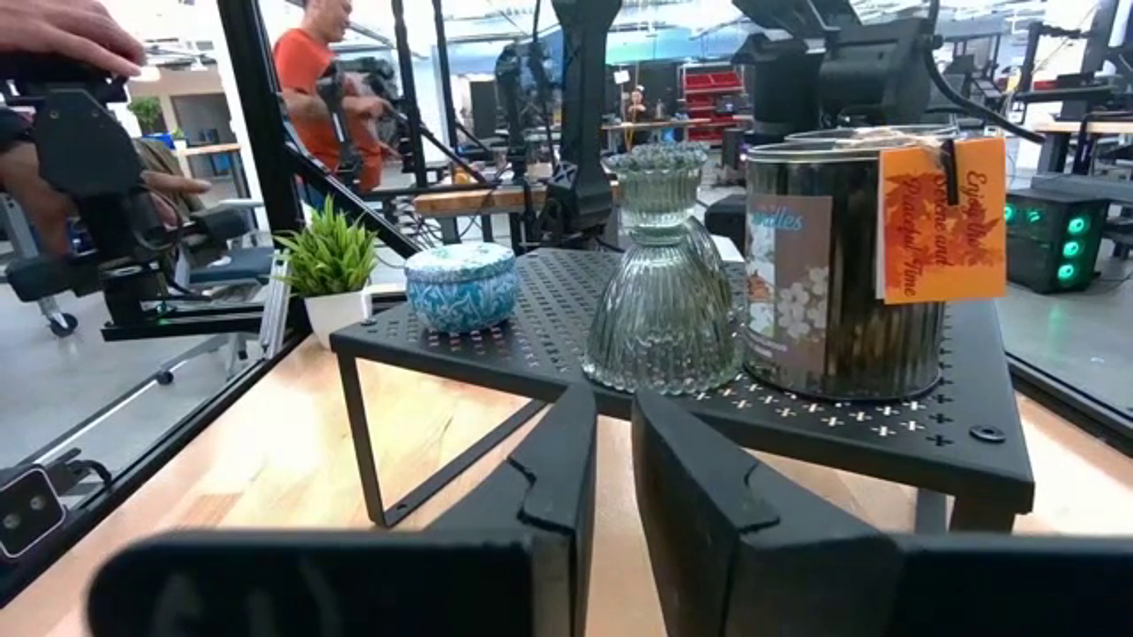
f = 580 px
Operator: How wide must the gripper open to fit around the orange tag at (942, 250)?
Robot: Roughly 3.8 cm.
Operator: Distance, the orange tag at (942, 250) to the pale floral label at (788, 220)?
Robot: Roughly 4.8 cm.
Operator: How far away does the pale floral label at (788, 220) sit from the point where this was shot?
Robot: Roughly 20.2 cm.
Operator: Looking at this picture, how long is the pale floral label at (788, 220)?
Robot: Roughly 6.5 cm.
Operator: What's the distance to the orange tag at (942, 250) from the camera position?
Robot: Roughly 18.2 cm.
